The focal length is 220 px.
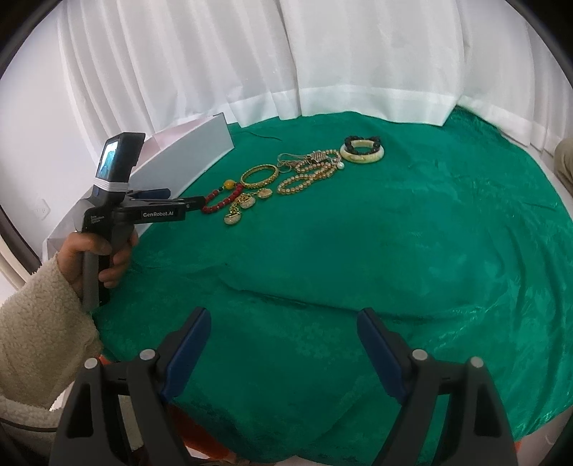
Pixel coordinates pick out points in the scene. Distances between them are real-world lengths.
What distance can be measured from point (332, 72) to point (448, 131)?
13.22 inches

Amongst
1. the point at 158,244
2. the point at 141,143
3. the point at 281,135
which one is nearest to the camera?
the point at 141,143

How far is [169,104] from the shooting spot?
0.644 metres

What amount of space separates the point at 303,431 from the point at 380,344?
96 mm

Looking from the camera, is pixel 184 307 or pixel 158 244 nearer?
pixel 184 307

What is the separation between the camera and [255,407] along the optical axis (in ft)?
0.430

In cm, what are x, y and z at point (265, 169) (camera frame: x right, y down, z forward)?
(-3.2, -14.0, 37.4)

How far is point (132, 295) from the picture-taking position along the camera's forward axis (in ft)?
0.761

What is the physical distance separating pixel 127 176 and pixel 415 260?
0.301m

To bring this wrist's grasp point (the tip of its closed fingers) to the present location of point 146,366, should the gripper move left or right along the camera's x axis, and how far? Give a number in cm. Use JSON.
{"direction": "left", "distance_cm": 5.0}

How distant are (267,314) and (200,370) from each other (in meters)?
0.079

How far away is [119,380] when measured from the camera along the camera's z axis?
0.052 metres

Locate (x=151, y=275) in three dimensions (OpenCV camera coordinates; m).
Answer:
(-0.171, 0.036, 0.248)

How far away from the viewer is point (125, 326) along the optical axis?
0.202 metres

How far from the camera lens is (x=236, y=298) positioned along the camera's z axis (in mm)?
201

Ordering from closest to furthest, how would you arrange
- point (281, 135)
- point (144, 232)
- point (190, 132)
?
point (144, 232) < point (190, 132) < point (281, 135)

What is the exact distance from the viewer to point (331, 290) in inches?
7.30

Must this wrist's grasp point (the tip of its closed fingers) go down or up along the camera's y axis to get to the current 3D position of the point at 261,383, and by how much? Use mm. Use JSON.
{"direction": "down", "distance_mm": 66}

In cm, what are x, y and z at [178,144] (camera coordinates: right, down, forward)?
(-20.1, -19.9, 35.5)

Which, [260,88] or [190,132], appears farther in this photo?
[260,88]

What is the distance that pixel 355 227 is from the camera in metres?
0.229

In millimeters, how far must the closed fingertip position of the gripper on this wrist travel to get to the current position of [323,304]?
60

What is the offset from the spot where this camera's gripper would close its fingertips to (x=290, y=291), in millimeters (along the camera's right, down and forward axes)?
(5, 2, 64)

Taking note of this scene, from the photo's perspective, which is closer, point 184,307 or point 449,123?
point 184,307

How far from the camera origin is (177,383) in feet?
0.207

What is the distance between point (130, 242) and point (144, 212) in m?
0.058

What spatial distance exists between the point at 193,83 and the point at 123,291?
0.717 meters
